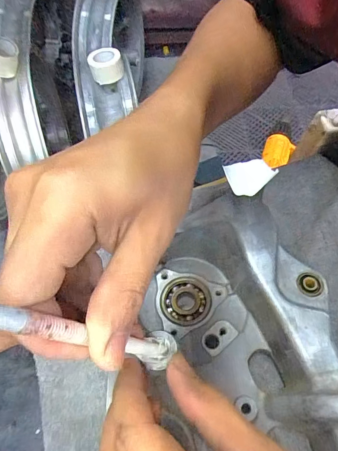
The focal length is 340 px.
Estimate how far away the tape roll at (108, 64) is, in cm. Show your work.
Edge pixels: (105, 47), (105, 85)
True size ≈ 7.3 cm
Apparent size = 85 - 47 = 38 px
Depth = focal length × true size / apparent size = 340 × 7.3 / 38 = 65.3 cm
